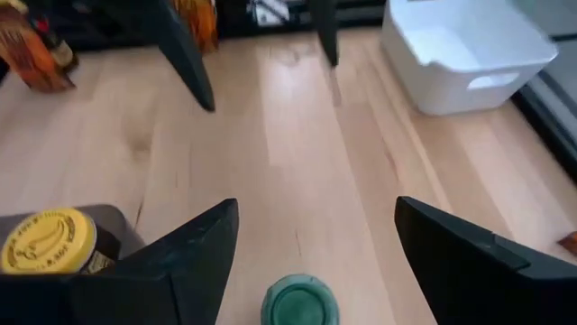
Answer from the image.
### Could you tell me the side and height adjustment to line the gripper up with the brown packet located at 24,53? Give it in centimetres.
Move the gripper 33.6 centimetres to the left and 5.4 centimetres up.

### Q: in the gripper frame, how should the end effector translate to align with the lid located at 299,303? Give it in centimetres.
Jog 0.4 centimetres to the left and 7.9 centimetres down.

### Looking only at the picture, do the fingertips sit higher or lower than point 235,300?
In the picture, the fingertips appear higher than point 235,300.

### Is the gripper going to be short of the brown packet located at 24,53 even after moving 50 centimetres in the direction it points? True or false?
false

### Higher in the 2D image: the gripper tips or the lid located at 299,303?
In the 2D image, the gripper tips appear higher than the lid located at 299,303.

